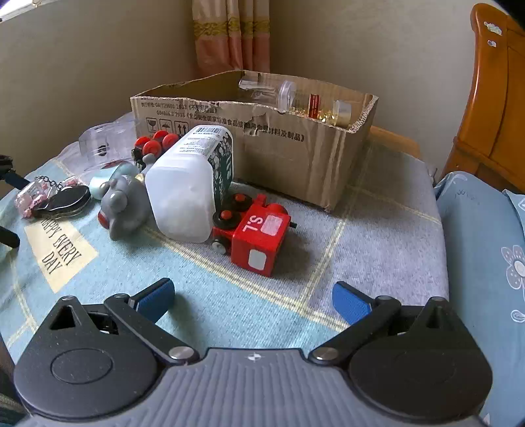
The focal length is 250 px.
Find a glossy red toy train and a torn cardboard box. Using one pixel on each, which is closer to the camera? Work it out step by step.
Glossy red toy train: pixel (254, 234), depth ~ 15.2 cm
Torn cardboard box: pixel (295, 154), depth ~ 18.9 cm
Compare the depths: 15.2 < 18.9
Answer: glossy red toy train
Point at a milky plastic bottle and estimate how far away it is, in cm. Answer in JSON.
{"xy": [187, 193], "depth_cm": 15.2}
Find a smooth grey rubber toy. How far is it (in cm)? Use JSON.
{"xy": [123, 207], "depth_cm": 16.4}
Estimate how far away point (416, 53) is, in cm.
53.9
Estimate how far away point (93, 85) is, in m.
0.474
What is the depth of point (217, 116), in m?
0.202
